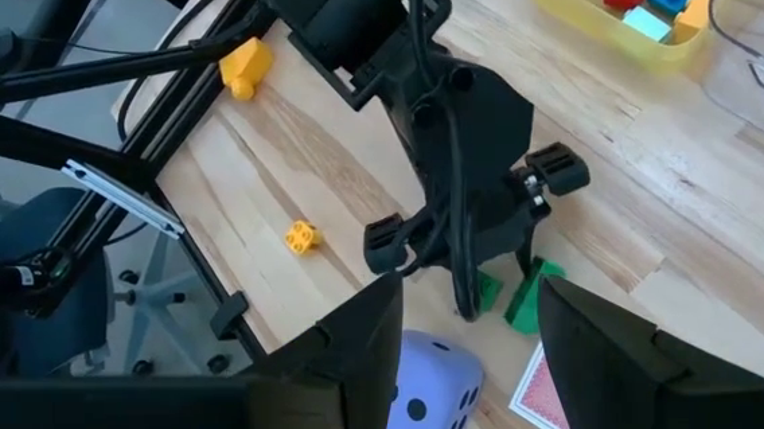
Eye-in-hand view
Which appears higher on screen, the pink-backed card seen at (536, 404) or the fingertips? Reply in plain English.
In the picture, the fingertips appear higher than the pink-backed card seen at (536, 404).
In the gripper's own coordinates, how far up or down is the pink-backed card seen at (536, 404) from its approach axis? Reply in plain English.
It's 21.9 cm down in the gripper's frame.
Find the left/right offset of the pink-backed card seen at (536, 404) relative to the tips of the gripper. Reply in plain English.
Looks like 7.6 cm right.
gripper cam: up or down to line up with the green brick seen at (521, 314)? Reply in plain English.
Down, in its own frame.
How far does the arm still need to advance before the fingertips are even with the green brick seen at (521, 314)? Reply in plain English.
Looks like 22.8 cm.
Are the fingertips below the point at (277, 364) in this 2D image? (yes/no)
No.
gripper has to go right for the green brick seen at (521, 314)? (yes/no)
Yes.
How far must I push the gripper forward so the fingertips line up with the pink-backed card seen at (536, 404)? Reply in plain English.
It's 18.8 cm.
